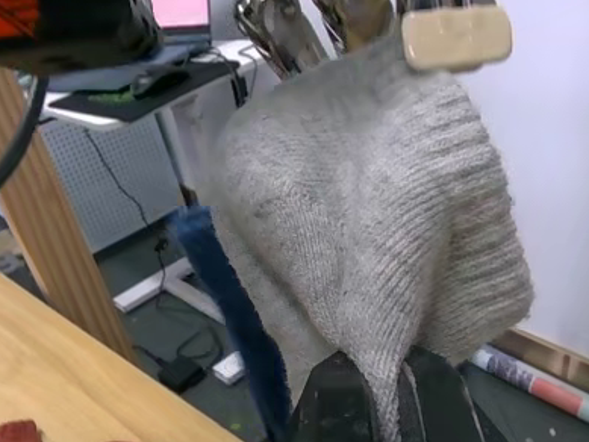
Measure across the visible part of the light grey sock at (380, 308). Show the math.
Real span: about 4.7 cm
Edge pixels: (282, 354), (520, 245)
Apparent span = sqrt((520 - 282)^2 + (354 - 245)^2) = 262 px
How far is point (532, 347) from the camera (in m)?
1.15
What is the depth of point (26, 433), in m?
0.33
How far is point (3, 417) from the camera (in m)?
0.36
